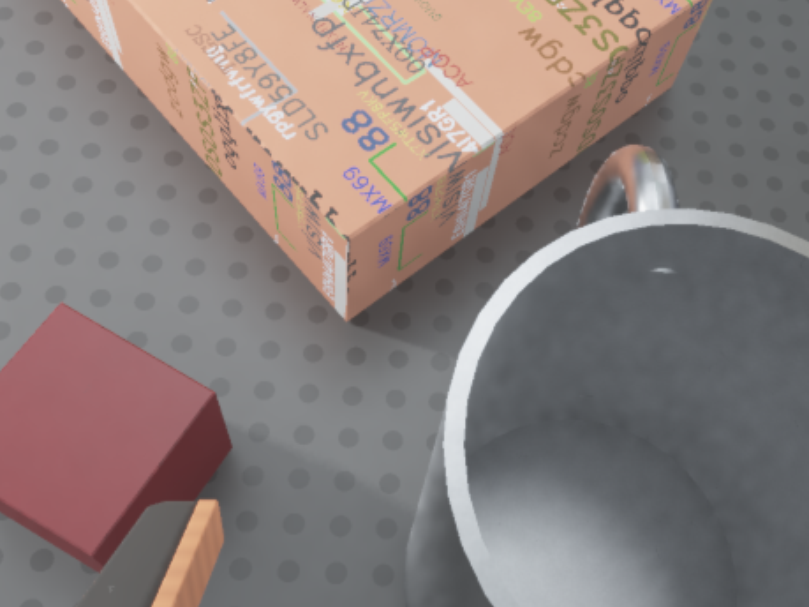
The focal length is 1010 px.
<question>How far does the hand have to reach forward to get level with the cube at (87, 436), in mm?</question>
<answer>81</answer>
<question>Going 60 mm along the direction the fingers point: short of the mug at (691, 473) still?</question>
<answer>yep</answer>
<question>Are my finger tips less than 90 mm off from the box at (362, 27)?</question>
<answer>nope</answer>
<question>How far must the arm move sideways so the gripper is aligned with the cube at (87, 436), in mm?</question>
<answer>left 99</answer>
<question>How far is point (99, 48) from the tool's pointing line, up or down, in the wrist camera image, in mm?</question>
<answer>up 4</answer>
<question>If the gripper were to line up with the mug at (691, 473), would it shift left or right?</question>
<answer>right</answer>
<question>How much left-right adjustment before the fingers are lined up with point (99, 48), in mm?</question>
<answer>left 135</answer>
